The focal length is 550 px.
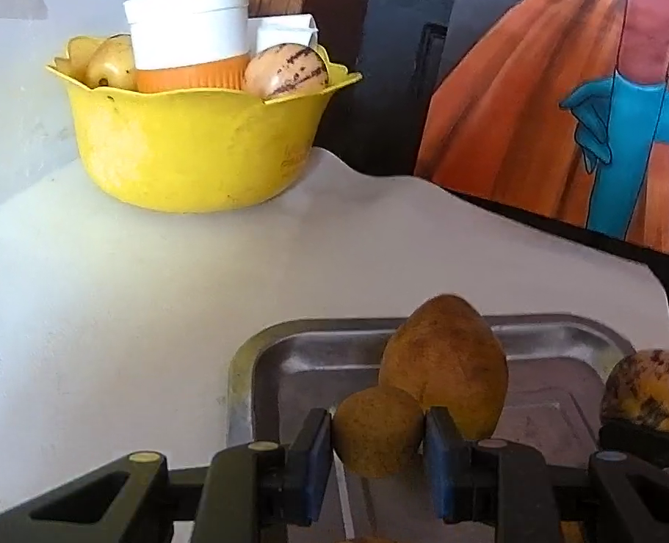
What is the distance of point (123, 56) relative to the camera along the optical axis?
0.334m

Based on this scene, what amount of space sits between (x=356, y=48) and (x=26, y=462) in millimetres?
577

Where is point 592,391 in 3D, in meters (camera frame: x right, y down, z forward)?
(0.128, 0.060, 0.245)

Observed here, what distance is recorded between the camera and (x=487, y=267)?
14.06 inches

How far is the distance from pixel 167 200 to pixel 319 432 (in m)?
0.242

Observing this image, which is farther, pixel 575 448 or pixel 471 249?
pixel 471 249

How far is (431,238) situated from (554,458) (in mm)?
197

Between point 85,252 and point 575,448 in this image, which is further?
point 85,252

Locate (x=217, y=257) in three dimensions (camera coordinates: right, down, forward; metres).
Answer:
(-0.070, -0.008, 0.319)

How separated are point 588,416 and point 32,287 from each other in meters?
0.296

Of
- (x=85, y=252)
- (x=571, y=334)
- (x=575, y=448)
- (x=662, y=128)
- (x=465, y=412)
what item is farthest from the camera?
(x=662, y=128)

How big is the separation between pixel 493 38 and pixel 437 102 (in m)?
0.108

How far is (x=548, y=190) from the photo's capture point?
2.179 ft

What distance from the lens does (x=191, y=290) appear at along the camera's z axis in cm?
28.7

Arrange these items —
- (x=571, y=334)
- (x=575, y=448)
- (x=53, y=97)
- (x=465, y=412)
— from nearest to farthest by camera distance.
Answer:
(x=465, y=412) < (x=575, y=448) < (x=571, y=334) < (x=53, y=97)

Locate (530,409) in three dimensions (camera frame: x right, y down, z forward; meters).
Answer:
(0.091, 0.064, 0.236)

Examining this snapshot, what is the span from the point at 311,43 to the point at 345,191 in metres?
0.118

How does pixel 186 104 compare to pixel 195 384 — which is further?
pixel 186 104

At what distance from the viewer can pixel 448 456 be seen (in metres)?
0.107

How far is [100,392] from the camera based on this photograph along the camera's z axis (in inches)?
8.53

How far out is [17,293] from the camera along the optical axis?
0.851 ft

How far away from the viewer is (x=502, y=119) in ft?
2.076

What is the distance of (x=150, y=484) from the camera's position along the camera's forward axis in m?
0.083
